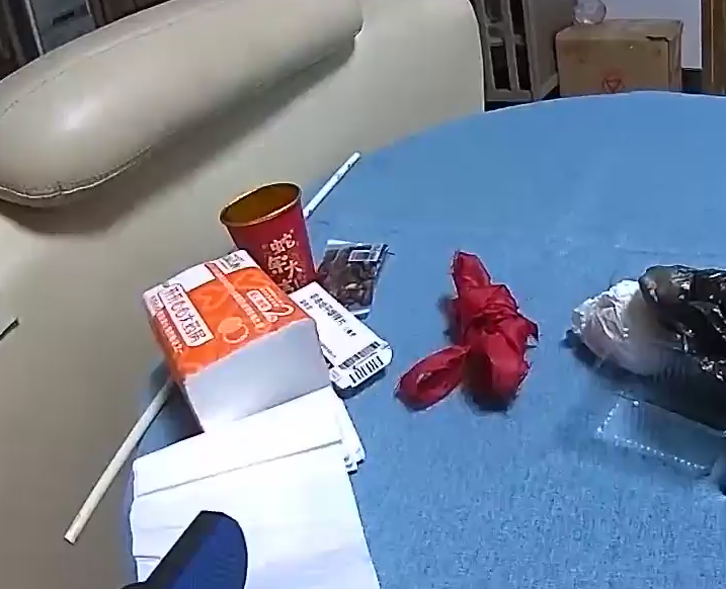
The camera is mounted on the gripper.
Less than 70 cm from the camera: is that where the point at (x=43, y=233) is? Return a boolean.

True

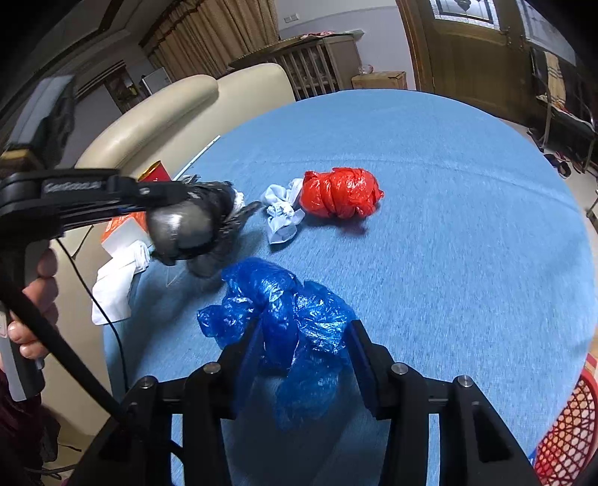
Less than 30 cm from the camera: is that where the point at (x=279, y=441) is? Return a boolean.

True

